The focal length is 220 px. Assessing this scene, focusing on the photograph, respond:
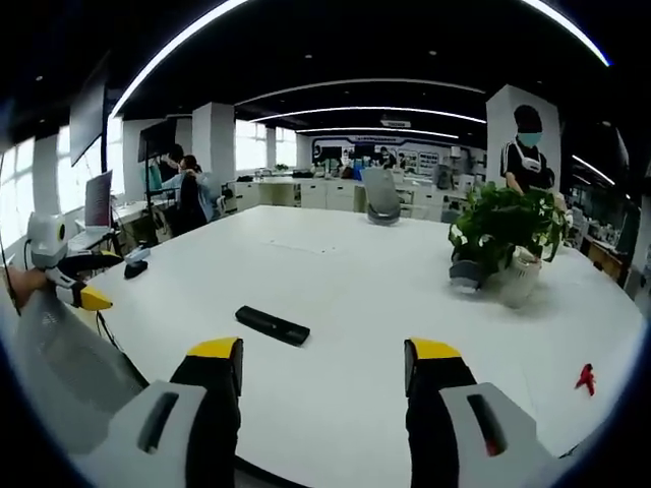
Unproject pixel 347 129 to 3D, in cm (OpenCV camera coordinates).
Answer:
(60.1, -295.5, 500.0)

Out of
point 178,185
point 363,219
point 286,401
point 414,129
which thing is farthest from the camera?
point 414,129

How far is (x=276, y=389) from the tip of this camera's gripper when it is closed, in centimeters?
20.3

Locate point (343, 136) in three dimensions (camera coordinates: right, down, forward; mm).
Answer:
(494, -2763, 5065)

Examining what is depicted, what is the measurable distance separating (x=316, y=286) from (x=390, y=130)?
5.559 m

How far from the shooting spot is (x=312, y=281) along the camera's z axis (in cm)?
52.4

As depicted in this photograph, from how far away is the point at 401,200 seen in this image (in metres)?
2.501

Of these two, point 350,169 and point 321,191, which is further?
point 350,169

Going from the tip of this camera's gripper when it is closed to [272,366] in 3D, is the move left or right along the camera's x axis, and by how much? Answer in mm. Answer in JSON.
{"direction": "left", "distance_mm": 91}

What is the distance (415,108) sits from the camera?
11.725 ft

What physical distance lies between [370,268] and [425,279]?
0.510ft

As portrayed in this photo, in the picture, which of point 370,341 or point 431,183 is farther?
point 431,183

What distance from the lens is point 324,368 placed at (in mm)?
282

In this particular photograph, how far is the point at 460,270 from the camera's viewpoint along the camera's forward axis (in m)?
0.432

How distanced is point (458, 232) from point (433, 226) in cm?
44.5

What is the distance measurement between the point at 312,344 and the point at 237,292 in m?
0.237

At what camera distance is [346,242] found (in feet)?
2.529

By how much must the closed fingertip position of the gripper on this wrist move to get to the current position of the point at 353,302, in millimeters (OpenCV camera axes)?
(51, 72, 313)

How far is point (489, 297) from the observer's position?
1.337 feet

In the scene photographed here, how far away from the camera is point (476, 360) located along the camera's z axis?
9.89 inches

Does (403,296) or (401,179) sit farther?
(401,179)

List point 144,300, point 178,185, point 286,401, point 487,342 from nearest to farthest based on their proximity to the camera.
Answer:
point 286,401 < point 487,342 < point 144,300 < point 178,185

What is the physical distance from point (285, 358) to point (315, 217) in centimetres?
87.7

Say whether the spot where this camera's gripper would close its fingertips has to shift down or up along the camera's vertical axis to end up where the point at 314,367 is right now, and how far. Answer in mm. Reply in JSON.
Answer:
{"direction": "down", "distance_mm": 133}

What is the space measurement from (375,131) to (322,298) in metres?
5.557

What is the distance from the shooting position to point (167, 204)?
1812 millimetres

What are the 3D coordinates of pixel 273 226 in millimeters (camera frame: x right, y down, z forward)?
(-236, -77, 966)
